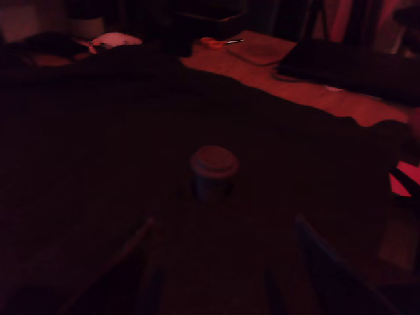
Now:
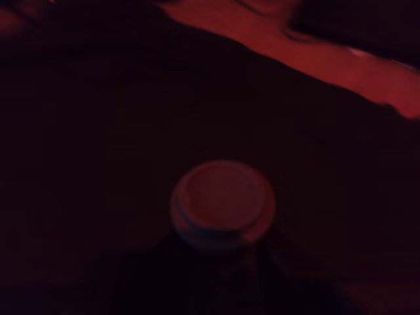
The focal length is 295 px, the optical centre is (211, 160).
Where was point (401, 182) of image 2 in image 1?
[353, 162]
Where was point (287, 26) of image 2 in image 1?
[275, 72]
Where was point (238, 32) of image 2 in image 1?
[236, 75]
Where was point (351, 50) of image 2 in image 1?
[326, 87]
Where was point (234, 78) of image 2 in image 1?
[228, 98]
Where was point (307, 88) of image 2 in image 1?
[284, 106]
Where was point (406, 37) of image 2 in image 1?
[371, 76]
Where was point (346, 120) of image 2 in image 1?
[312, 125]
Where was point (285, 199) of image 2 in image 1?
[257, 168]
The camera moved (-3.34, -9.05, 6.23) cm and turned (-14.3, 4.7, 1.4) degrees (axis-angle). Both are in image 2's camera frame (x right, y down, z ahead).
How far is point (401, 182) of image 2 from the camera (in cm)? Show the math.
In image 1: (353, 162)
Lens distortion: small
With the camera's turn undone = (353, 162) rotated by (14.3, -4.7, -1.4) degrees = (327, 85)
Shift in y = 85 - 182 = -97 px
Pixels from centre = 85 - 160 = -75 px
Depth = (focal length * move down - pixels from centre * move ahead) / shift = (295 * (-9.05) - (-75) * 6.23) / (-97) = (-2669.75 - (-467.25)) / (-97) = -2202.5 / (-97) = 22.7 cm
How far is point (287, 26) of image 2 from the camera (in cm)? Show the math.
In image 1: (275, 72)
Lens distortion: small
With the camera's turn undone = (275, 72) rotated by (14.3, -4.7, -1.4) degrees = (253, -16)
Shift in y = -16 - 26 = -42 px
Pixels from centre = -16 - 160 = -176 px
Depth = (focal length * move down - pixels from centre * move ahead) / shift = (295 * (-9.05) - (-176) * 6.23) / (-42) = (-2669.75 - (-1096.48)) / (-42) = -1573.27 / (-42) = 37.5 cm
